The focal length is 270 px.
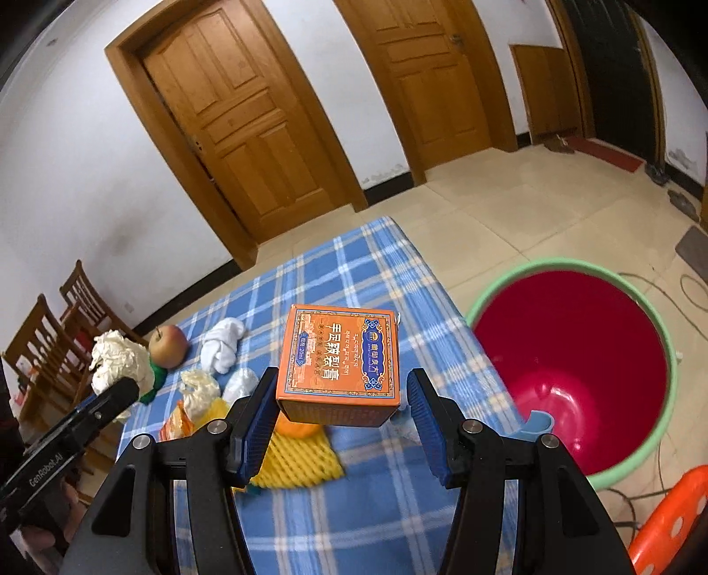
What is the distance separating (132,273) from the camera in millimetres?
1615

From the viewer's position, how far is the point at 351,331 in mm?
112

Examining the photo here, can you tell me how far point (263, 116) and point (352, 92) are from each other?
1.991ft

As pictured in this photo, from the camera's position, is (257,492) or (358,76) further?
(358,76)

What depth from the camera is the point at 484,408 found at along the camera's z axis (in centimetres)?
17.2

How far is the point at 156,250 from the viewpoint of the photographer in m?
1.58

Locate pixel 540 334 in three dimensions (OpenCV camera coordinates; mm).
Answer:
(264, 43, 306)

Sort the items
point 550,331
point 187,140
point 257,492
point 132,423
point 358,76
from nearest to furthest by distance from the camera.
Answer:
point 257,492
point 550,331
point 132,423
point 358,76
point 187,140

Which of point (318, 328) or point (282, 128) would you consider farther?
point (282, 128)

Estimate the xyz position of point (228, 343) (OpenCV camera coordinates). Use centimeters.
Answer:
(-15.2, 5.2, 32.1)

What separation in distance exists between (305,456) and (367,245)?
0.29 metres

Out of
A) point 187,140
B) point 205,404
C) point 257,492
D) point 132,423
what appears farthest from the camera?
point 187,140

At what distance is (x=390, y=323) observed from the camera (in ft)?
0.38

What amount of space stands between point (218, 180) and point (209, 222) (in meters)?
0.37

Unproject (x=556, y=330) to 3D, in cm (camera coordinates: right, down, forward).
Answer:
(28.4, 3.7, 29.2)

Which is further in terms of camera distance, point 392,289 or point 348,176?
point 348,176

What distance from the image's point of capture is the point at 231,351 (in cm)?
31.7

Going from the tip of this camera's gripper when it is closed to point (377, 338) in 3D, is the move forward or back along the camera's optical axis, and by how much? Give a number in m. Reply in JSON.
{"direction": "back", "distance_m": 0.019}

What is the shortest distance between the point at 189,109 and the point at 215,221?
869mm

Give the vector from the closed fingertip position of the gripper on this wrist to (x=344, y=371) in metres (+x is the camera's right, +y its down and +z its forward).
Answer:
(-0.003, -0.010, -0.027)

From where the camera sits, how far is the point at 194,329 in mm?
434

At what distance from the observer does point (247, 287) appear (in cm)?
44.8

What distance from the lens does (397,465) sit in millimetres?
170

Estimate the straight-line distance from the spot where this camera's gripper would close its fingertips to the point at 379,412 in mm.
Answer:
30

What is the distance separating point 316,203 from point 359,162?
473mm

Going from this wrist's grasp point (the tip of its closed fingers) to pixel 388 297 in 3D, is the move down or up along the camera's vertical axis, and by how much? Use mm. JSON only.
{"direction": "up", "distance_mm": 42}

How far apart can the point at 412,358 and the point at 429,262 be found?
1.00 meters
